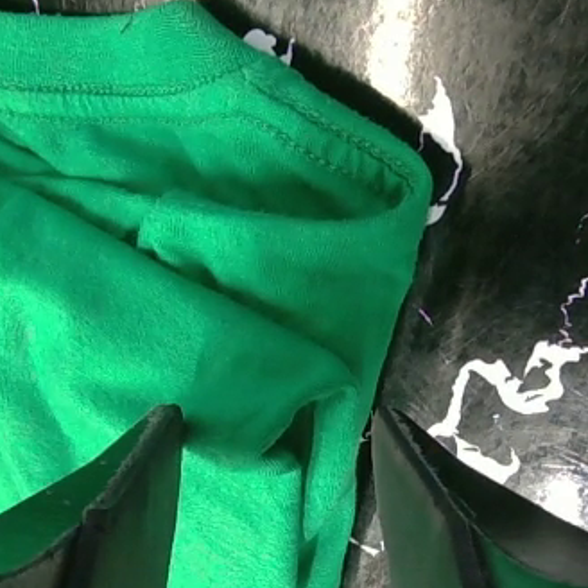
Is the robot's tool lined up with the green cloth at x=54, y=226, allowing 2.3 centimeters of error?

no

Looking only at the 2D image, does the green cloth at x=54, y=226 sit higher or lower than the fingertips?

higher

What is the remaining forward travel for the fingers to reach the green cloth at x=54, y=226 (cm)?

5.2 centimeters

